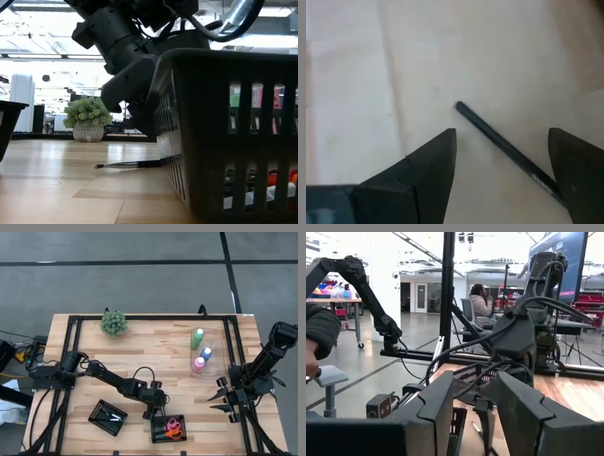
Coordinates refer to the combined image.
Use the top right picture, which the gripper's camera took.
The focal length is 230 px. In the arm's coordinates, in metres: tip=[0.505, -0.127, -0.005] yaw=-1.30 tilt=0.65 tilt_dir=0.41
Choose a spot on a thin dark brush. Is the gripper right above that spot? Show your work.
Thin dark brush: pixel (504, 146)
Going straight down, the gripper lands at: (506, 138)
Gap right in the picture ≈ -0.001 m
Gap up in the picture ≈ -0.004 m
Picture right, in the arm's axes = (cos(yaw), sin(yaw)) = (cos(-1.30), sin(-1.30)) = (0.267, -0.964)
Picture up, in the arm's axes = (-sin(yaw), cos(yaw)) = (0.964, 0.267)
Move = gap right × picture right + gap up × picture up = -0.001 × (0.267, -0.964) + (-0.004) × (0.964, 0.267) = (-0.004, 0.000) m
Goal = tip + move = (0.505, -0.127) + (-0.004, 0.000) = (0.501, -0.127) m
Length of the move = √((-0.004)² + 0.000²) = 0.004 m
Lined up (within 0.02 m)? 0.004 < 0.02, so yes
